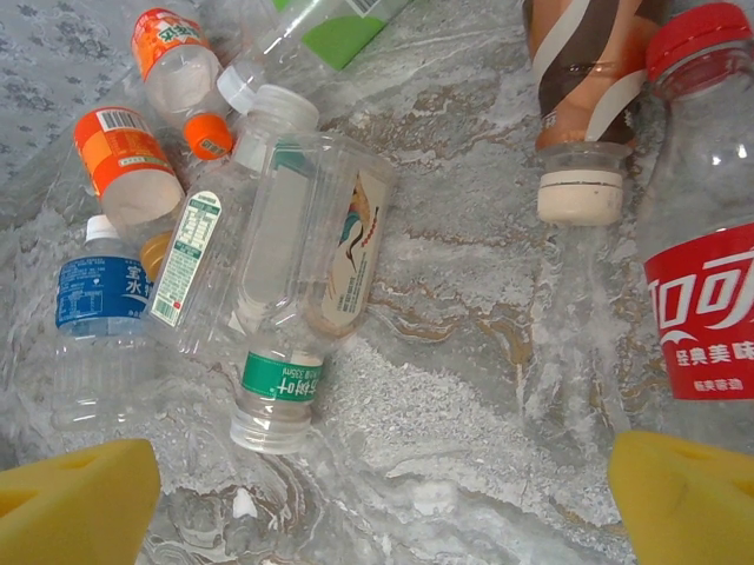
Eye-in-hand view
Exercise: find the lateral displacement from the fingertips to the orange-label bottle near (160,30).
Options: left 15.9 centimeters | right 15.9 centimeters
left 15.9 centimeters
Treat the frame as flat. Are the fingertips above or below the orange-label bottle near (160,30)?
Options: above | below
below
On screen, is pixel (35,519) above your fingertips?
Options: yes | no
no
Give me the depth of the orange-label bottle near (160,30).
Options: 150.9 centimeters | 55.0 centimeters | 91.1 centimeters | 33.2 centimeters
33.2 centimeters
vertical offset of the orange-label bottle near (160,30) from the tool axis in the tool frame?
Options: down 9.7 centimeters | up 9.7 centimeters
up 9.7 centimeters
